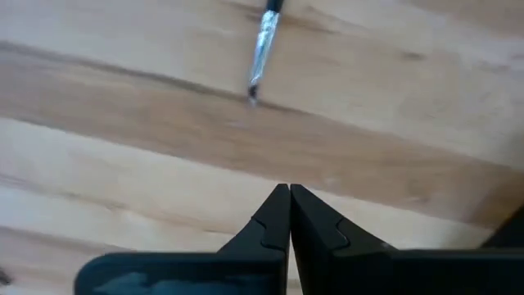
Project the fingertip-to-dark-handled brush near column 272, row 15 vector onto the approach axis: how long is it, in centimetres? 2.5 cm
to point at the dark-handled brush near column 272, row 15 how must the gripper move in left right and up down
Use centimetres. left 0.9 cm / up 6.8 cm
